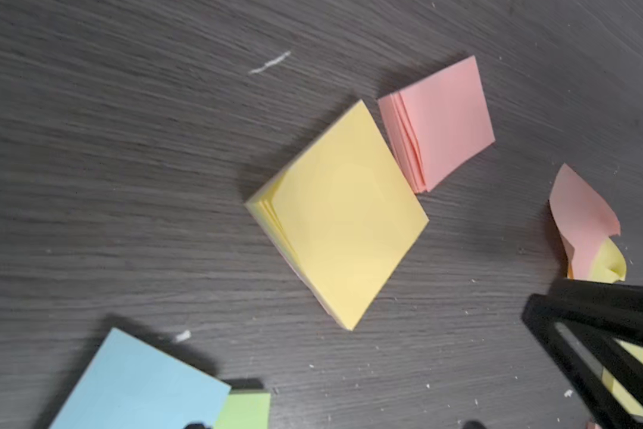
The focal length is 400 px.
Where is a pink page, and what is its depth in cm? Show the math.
Pixel: (583, 214)
Edge pixels: (567, 165), (597, 251)
Size in the image = √((597 − 567)² + (251 − 165)²) = 91 px
Real size ≈ 7.2 cm
Depth = focal length × real size / size in the image = 400 × 7.2 / 91 = 31.6 cm
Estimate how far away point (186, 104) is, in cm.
15.8
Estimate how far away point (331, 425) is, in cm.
20.1
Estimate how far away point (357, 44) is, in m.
0.201
